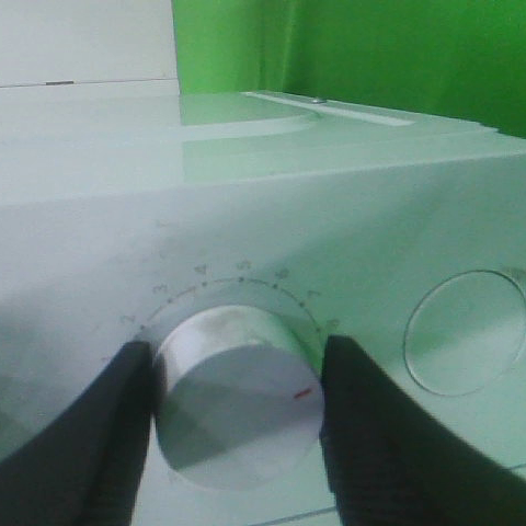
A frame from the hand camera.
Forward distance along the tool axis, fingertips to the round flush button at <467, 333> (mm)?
15 millimetres
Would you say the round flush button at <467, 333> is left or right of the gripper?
Right
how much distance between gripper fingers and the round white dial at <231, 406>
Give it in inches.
0.4 inches
